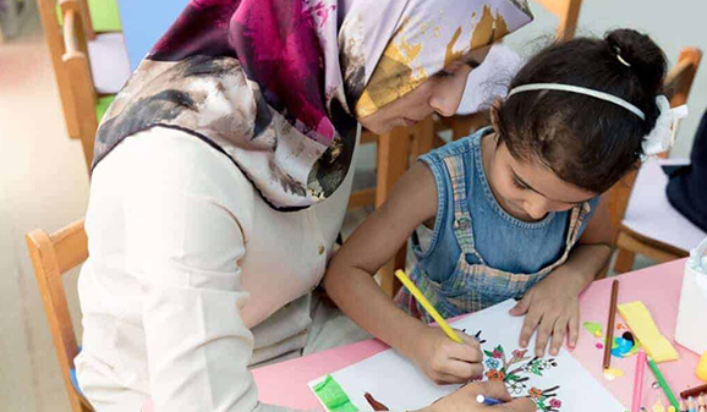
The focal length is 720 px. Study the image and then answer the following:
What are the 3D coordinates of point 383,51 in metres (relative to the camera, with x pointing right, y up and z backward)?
(0.04, 0.19, -0.89)

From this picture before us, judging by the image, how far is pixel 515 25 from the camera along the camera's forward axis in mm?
968

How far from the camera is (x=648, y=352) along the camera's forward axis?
994 mm

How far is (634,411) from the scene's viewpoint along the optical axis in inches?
35.4

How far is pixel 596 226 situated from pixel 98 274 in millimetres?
840

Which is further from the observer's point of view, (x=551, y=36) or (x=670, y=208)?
(x=670, y=208)

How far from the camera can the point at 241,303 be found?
83 cm

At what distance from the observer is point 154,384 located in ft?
2.54

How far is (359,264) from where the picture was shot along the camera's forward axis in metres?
1.16

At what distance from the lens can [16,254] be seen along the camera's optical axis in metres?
2.34

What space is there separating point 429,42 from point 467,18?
0.19 feet

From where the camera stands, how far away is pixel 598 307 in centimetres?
109

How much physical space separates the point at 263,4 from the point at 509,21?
12.9 inches

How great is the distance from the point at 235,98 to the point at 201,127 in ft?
0.20

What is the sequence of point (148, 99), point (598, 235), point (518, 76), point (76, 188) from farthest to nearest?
point (76, 188)
point (598, 235)
point (518, 76)
point (148, 99)

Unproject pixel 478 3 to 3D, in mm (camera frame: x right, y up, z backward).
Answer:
(156, 253, -898)

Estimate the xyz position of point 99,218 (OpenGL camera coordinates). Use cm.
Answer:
(-32, -2, -91)

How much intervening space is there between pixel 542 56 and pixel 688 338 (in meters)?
0.45

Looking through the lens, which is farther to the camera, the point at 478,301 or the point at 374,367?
the point at 478,301

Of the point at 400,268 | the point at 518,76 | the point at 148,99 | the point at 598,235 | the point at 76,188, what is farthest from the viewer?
the point at 76,188

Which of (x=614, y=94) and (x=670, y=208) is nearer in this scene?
(x=614, y=94)

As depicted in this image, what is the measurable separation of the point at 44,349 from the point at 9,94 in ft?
5.07

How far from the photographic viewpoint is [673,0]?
12.5 ft
